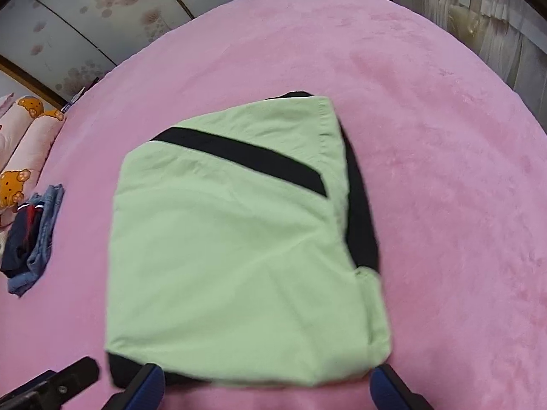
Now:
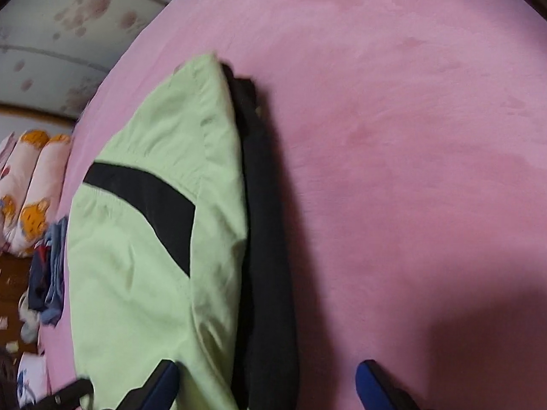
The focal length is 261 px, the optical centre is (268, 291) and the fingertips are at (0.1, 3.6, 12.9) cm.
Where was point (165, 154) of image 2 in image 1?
[280, 141]
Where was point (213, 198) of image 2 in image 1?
[333, 174]
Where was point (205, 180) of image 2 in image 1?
[323, 163]
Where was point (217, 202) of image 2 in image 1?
[333, 174]
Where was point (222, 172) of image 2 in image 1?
[335, 162]
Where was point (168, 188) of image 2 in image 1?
[291, 160]
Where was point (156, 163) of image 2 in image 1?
[271, 144]
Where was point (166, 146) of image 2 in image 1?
[281, 137]
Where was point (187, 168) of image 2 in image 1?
[305, 154]
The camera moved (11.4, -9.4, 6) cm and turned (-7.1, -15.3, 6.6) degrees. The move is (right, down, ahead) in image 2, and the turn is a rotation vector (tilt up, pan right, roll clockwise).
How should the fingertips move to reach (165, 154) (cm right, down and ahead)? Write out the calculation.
Match in image 1: (280, 141)
Lens distortion: too large to triangulate
Estimated depth: about 14.4 cm
Right of the camera: about -6.8 cm
Down from the camera: about -9.0 cm
Offset = (right, down, depth) - fingertips = (-6.8, -9.0, 14.4) - (0.1, 3.6, 12.9) = (-6.9, -12.6, 1.5) cm
If I closed now, would that point be between the fingertips? no
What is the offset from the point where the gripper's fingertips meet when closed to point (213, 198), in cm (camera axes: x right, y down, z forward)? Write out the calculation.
Match in image 1: (333, 174)
Lens distortion: noticeable, but triangulation still works here
With the camera's turn undone = (333, 174) rotated by (7.1, 15.3, -6.6) degrees = (403, 104)
Parallax in x = 403 - 213 = 190 px
Pixels from centre = 403 - 268 = 135 px
Depth = (focal length * move right - pixels from centre * move ahead) / parallax = (261 * 11.4 - 135 * 6) / 190 = (2975.4 - 810) / 190 = 2165.4 / 190 = 11.4 cm
Right of the camera: about -2.6 cm
Down from the camera: about -4.3 cm
Offset = (right, down, depth) - fingertips = (-2.6, -4.3, 11.4) - (0.1, 3.6, 12.9) = (-2.7, -7.9, -1.5) cm
If I closed now, would that point be between the fingertips? no
